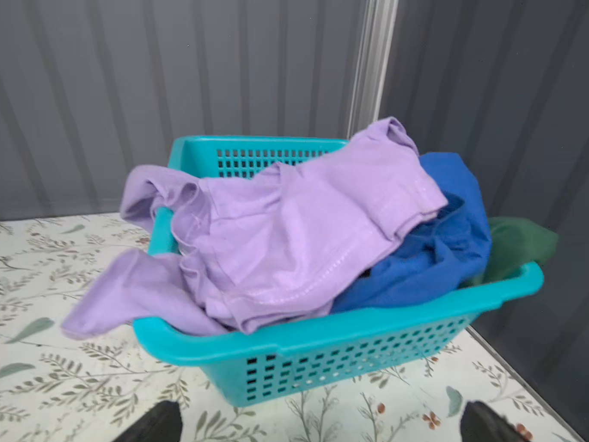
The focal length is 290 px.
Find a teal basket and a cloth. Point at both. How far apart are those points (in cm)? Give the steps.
Teal basket: at (261, 377), depth ~ 18.0 cm
Cloth: at (279, 237), depth ~ 18.3 cm
Offset across the image ~ 8.2 cm
Depth offset = 18.3 - 18.0 = 0.3 cm
Total distance = sqrt(offset across the image**2 + depth offset**2) = sqrt(8.2**2 + 0.3**2) = 8.2 cm
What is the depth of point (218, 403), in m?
0.216
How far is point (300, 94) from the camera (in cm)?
46.7
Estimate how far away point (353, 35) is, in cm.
45.2
